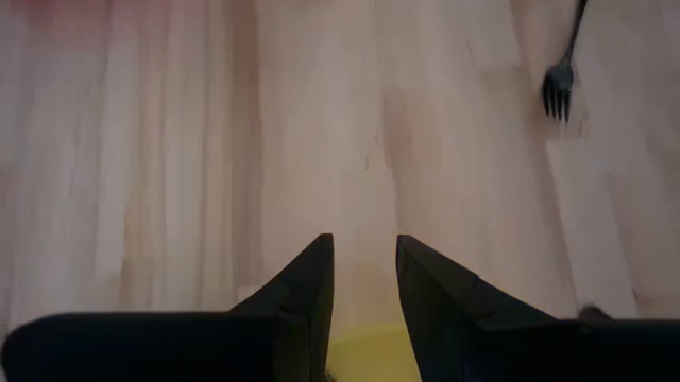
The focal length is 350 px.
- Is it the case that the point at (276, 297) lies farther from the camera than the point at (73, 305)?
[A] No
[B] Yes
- [A]
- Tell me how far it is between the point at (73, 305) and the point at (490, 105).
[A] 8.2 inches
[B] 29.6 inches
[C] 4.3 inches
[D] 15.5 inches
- [D]
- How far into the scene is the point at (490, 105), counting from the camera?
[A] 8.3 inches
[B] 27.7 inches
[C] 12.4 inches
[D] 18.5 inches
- [C]
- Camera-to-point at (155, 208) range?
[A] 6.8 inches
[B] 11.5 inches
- [B]
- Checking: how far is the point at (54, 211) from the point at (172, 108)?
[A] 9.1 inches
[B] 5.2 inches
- [B]
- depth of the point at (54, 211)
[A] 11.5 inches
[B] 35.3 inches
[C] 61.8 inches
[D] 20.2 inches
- [A]
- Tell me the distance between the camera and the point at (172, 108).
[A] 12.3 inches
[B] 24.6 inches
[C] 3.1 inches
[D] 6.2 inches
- [A]
